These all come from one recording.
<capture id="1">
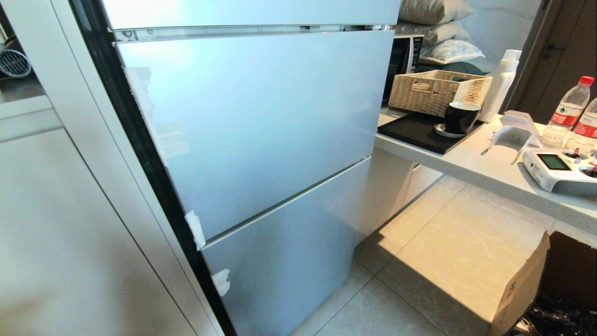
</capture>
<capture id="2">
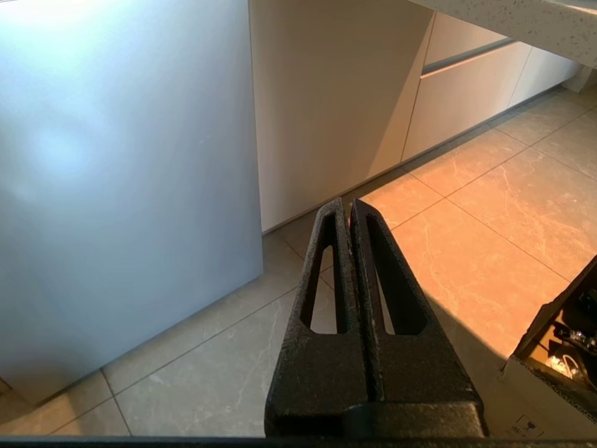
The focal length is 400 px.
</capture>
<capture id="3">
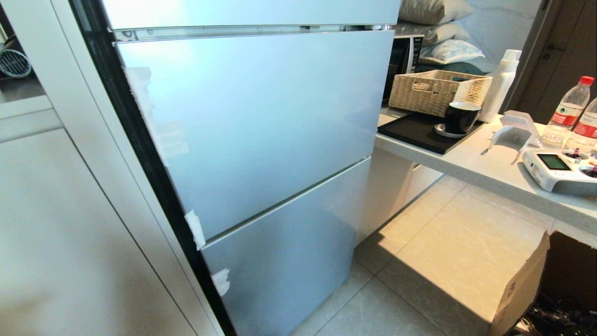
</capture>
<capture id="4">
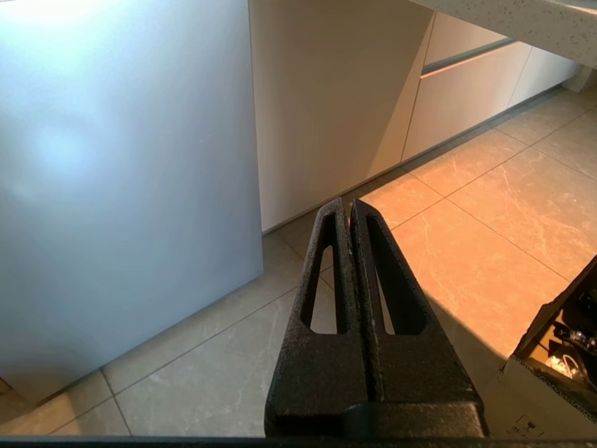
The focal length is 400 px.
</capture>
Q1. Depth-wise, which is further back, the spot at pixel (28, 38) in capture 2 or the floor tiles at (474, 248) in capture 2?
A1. The floor tiles at (474, 248) in capture 2

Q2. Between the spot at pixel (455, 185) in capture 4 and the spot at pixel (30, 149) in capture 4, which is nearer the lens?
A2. The spot at pixel (30, 149) in capture 4

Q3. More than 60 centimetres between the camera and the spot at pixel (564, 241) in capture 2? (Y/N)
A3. Y

